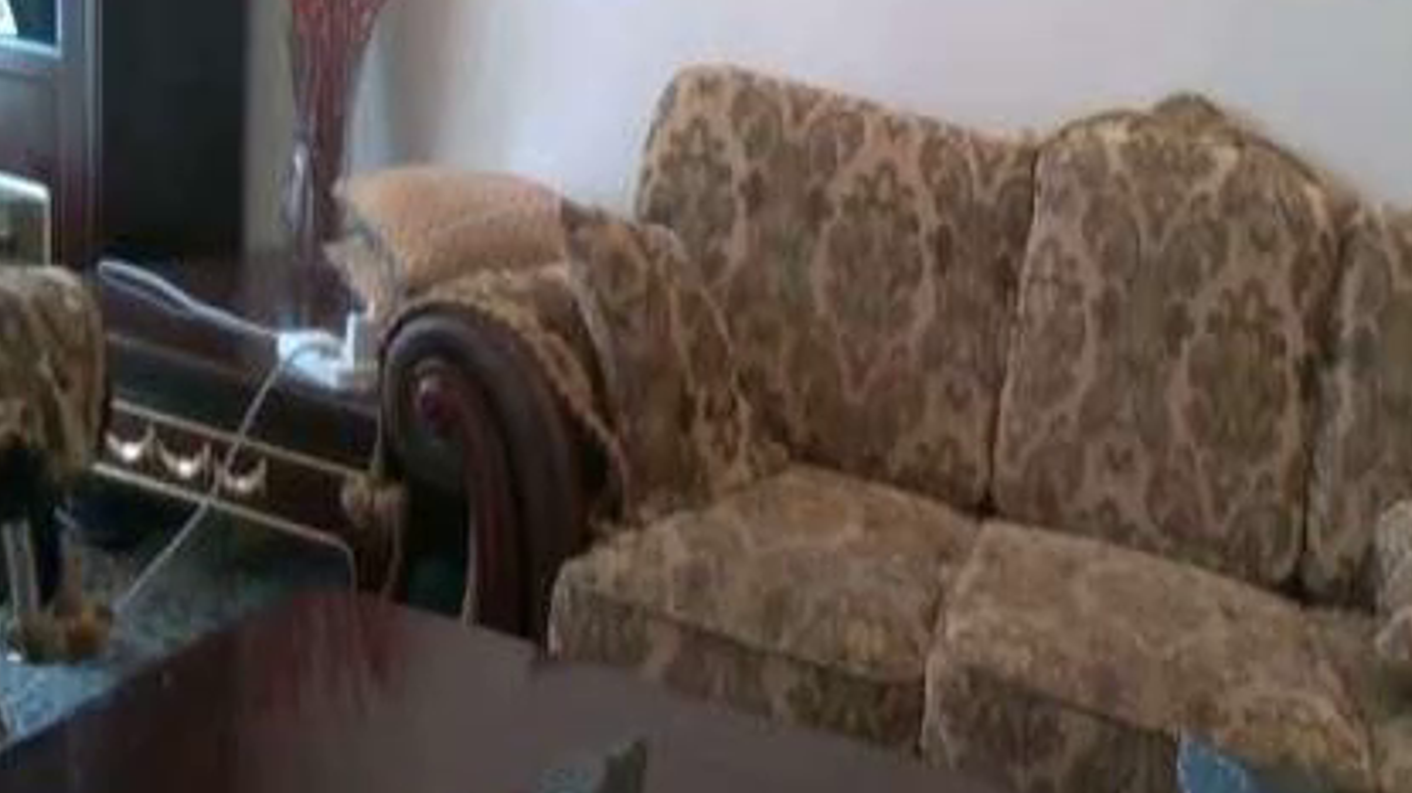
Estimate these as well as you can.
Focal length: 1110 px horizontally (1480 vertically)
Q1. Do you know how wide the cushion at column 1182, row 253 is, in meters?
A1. Approx. 0.52 m

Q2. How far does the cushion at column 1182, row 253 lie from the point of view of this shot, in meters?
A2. Approx. 1.95 m

